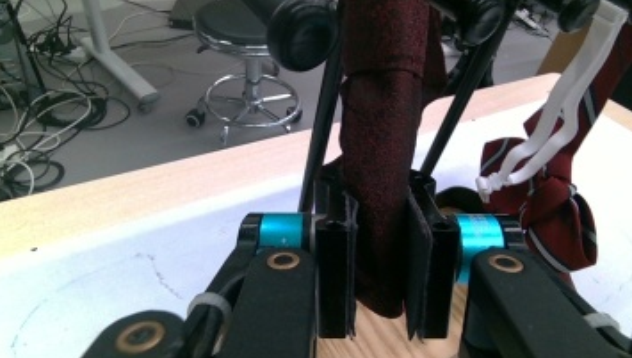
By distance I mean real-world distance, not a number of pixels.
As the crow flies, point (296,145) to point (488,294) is 32.0 centimetres.
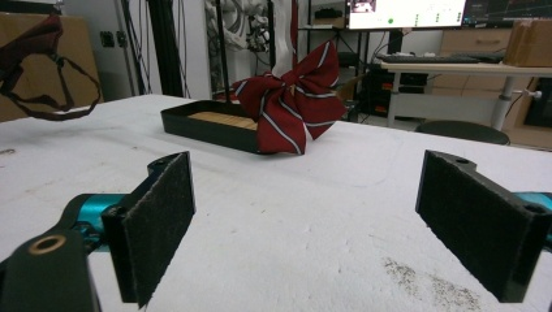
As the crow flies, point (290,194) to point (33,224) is 20.6 centimetres.
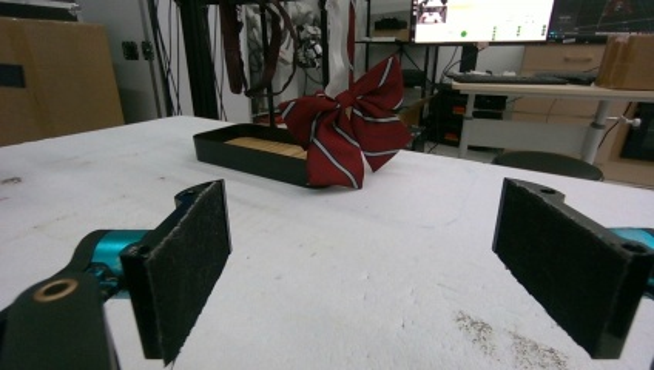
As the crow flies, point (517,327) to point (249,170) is 29.3 centimetres.
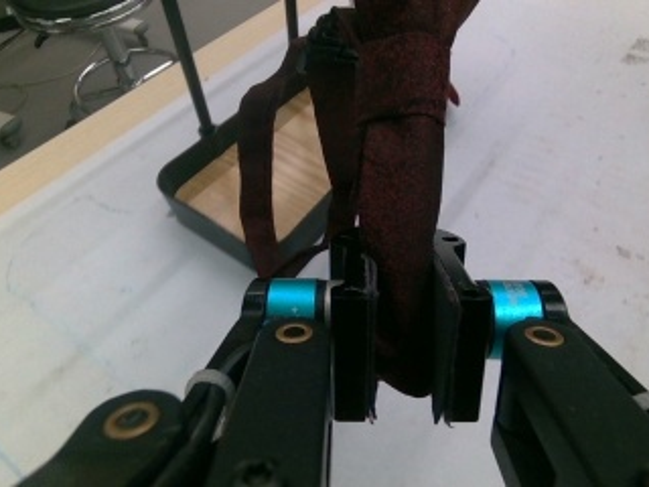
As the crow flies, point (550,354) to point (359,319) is 3.0 centimetres.
